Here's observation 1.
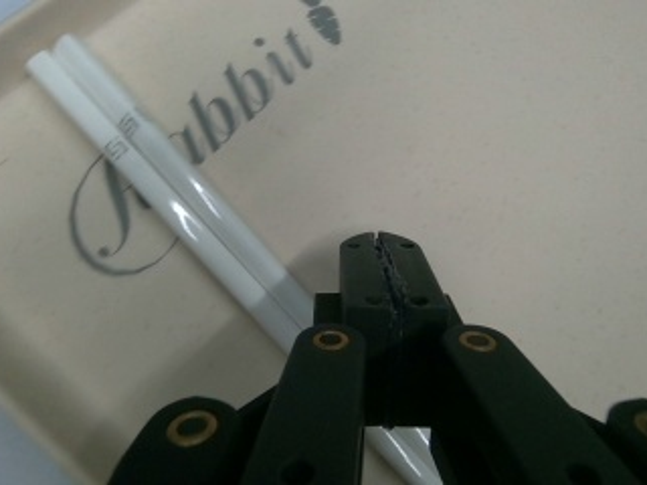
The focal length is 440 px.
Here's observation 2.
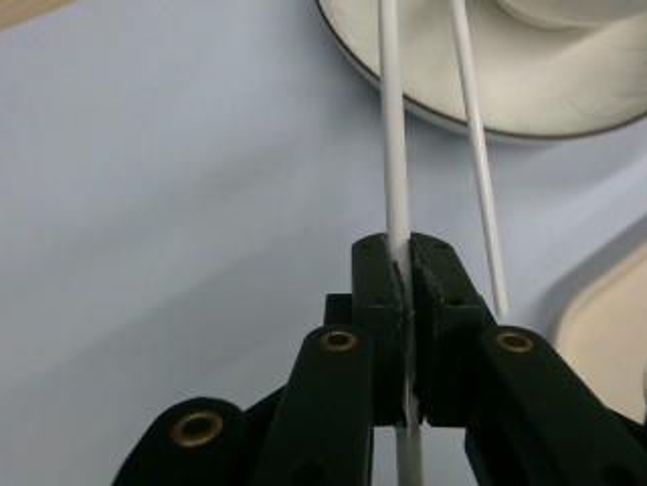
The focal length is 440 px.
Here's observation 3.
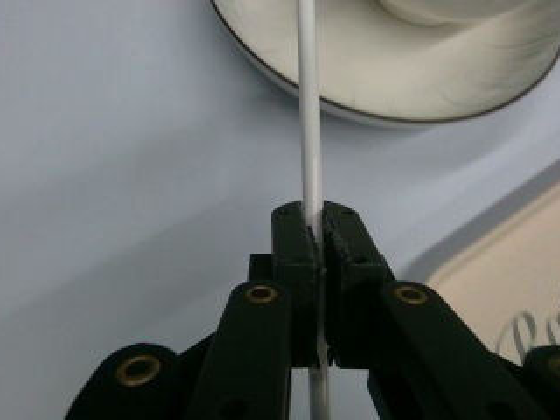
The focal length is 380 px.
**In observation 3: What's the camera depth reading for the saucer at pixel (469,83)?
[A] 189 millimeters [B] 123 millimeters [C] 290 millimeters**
A

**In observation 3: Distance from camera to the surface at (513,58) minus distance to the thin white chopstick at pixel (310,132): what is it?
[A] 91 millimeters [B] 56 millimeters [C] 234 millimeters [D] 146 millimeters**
A

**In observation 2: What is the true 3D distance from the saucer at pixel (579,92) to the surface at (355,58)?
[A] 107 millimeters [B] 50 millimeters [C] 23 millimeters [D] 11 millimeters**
A

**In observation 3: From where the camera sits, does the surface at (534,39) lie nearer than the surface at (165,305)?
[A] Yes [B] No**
B

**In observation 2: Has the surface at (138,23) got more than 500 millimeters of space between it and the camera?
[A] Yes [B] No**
B

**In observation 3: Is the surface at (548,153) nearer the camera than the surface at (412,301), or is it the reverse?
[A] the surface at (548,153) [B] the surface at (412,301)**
B

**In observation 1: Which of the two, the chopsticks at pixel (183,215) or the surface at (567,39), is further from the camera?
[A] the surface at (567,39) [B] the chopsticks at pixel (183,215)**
A

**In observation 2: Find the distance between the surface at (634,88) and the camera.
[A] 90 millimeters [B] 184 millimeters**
B

